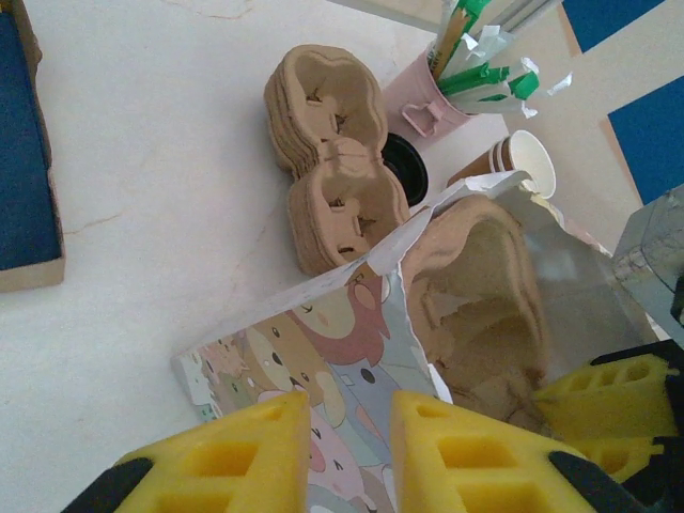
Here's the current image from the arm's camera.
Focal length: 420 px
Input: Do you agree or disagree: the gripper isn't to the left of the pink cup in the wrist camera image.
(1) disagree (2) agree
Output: 1
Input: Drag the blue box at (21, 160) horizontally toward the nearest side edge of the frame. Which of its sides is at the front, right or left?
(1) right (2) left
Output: 2
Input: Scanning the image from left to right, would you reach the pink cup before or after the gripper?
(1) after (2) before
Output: 1
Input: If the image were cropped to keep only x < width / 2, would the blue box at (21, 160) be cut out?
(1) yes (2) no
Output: 2
